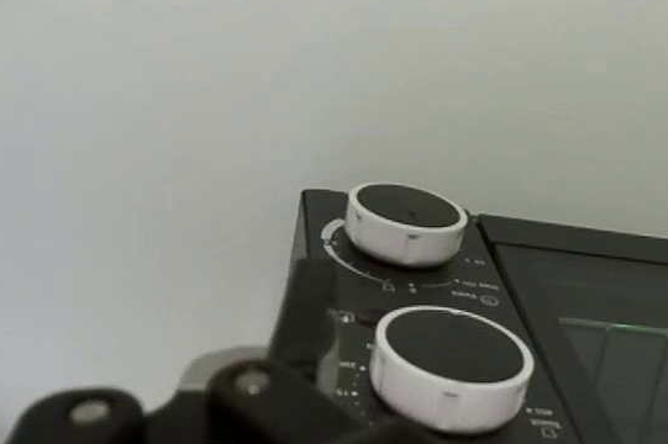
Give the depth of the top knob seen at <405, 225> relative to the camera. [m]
About 0.293 meters

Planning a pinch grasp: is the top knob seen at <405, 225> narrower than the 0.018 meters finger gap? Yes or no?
No

